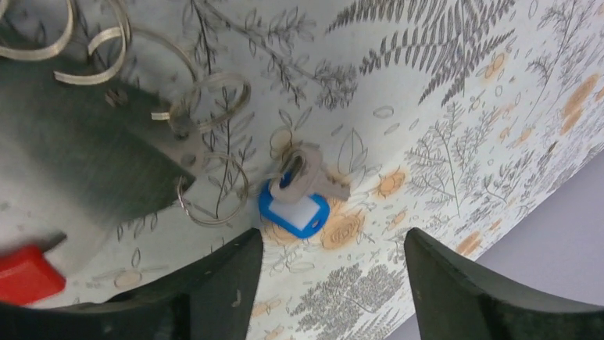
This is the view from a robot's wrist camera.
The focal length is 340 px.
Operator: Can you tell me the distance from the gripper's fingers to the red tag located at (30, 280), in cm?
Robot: 10.2 cm
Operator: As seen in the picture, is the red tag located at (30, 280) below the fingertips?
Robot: yes
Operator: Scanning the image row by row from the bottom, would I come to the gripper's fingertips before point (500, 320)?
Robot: no
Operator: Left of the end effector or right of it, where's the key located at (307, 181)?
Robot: left
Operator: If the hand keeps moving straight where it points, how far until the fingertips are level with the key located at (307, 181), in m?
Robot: 0.014 m
